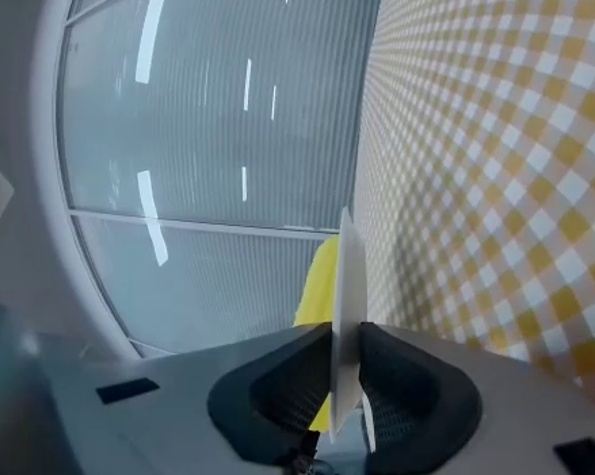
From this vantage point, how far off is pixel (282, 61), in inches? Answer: 20.8 inches
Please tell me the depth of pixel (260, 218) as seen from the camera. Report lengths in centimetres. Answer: 79.2 centimetres
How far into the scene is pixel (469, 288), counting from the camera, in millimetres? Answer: 91 millimetres
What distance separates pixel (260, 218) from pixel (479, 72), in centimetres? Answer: 76.3 centimetres
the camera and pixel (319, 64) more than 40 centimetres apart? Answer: yes
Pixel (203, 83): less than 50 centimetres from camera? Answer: no
